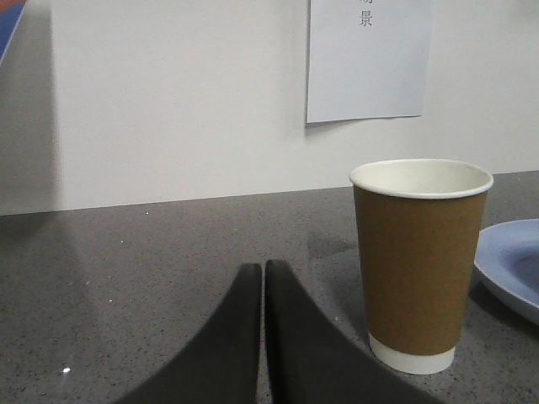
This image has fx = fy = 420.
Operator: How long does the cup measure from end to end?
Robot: 0.148 metres.
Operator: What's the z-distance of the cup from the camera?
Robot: 0.240 metres.
